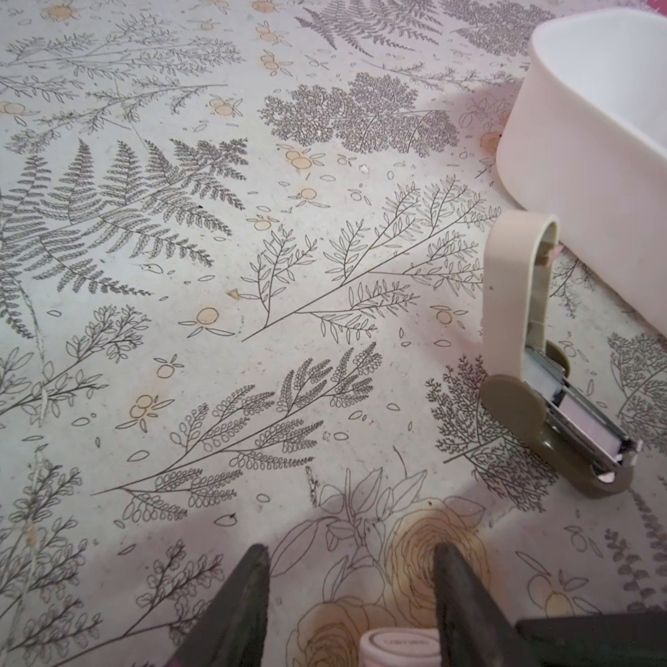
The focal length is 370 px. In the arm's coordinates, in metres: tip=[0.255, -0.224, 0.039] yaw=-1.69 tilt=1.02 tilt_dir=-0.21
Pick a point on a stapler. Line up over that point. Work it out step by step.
Stapler: pixel (531, 397)
Going straight down, the gripper lands at: (336, 572)
Offset right in the image ≈ 0.068 m
Offset up in the image ≈ 0.052 m
Image right, in the arm's axes = (cos(yaw), sin(yaw)) = (cos(-1.69), sin(-1.69)) = (-0.119, -0.993)
Image up, in the arm's axes = (-sin(yaw), cos(yaw)) = (0.993, -0.119)
Move = offset right × image right + offset up × image up = 0.068 × (-0.119, -0.993) + 0.052 × (0.993, -0.119) = (0.044, -0.074) m
Target = tip + move = (0.255, -0.224) + (0.044, -0.074) = (0.299, -0.298) m
Length of the move = √(0.044² + (-0.074)²) = 0.086 m
Already lined up (within 0.02 m)? 0.086 ≥ 0.02, so no
